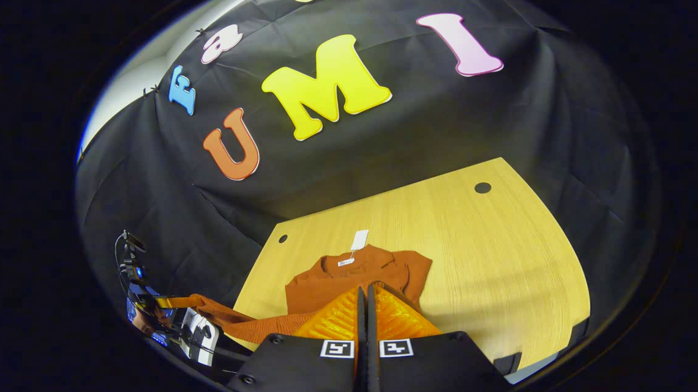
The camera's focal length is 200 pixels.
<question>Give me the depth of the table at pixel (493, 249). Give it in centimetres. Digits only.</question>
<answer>34.9</answer>
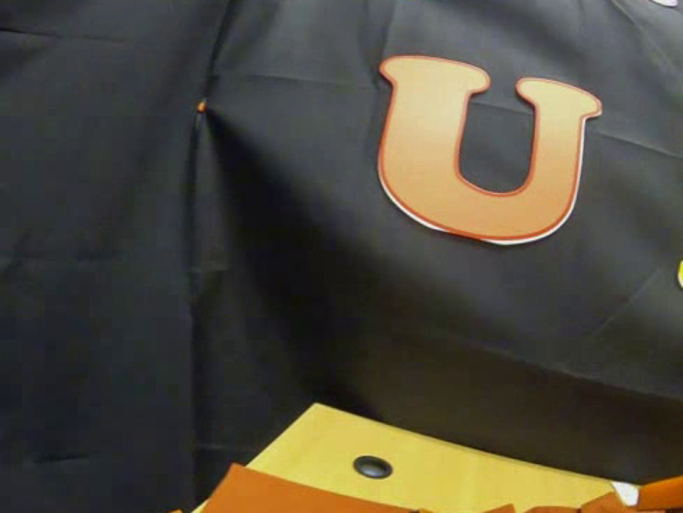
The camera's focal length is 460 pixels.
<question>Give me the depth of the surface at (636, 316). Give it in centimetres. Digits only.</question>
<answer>48.4</answer>
